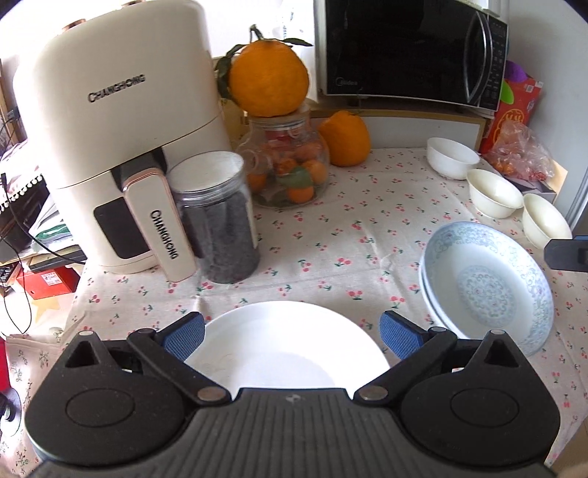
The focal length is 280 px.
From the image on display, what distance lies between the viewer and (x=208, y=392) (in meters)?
0.059

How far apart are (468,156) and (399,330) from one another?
1.628 feet

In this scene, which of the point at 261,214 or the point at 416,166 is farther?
the point at 416,166

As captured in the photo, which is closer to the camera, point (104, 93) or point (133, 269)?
point (104, 93)

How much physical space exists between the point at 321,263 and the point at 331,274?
0.061 feet

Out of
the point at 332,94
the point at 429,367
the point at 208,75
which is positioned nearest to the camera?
the point at 429,367

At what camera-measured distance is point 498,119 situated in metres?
0.584

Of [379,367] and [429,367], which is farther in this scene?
[379,367]

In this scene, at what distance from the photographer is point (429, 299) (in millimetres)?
223

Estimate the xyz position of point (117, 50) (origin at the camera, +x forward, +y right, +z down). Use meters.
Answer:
(0.144, -0.144, -0.164)

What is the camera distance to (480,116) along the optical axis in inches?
20.96

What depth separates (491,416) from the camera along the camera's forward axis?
0.136ft

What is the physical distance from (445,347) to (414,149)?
21.77 inches

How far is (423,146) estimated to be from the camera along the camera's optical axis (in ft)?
1.815

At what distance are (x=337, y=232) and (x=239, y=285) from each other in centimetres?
13.5

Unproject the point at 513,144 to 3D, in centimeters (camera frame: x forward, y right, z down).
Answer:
(59.0, 68.8, -32.7)

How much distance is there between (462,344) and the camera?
82mm

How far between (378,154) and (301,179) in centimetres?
23.3

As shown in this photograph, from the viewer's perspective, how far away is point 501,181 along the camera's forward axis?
374 mm

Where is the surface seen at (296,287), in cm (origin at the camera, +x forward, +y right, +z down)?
(28.0, 0.5, 3.8)

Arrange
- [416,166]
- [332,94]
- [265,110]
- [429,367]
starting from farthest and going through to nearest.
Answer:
[416,166], [332,94], [265,110], [429,367]

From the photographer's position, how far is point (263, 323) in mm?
232

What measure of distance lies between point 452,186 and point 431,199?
0.264 feet
